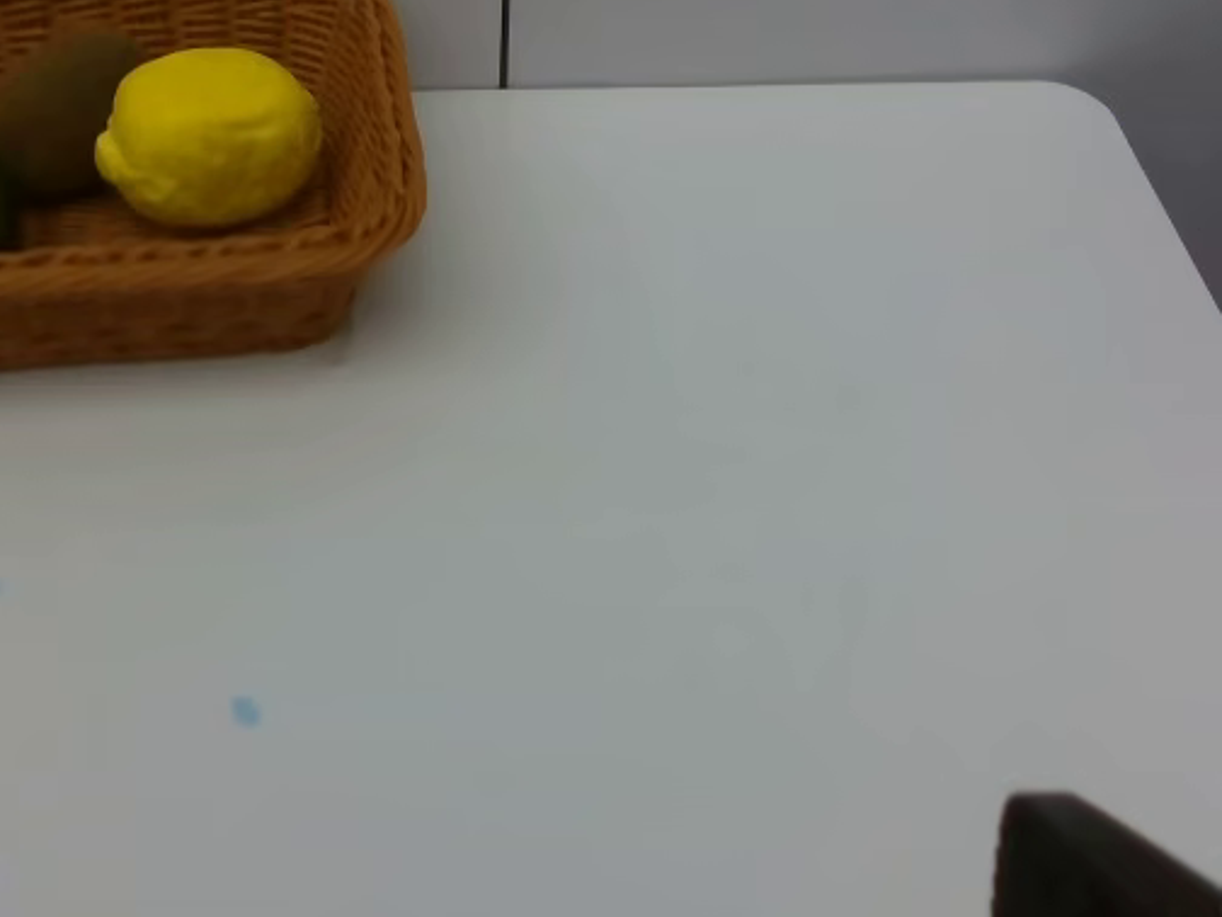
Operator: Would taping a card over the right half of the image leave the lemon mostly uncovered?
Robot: yes
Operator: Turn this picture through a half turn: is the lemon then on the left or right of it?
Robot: right
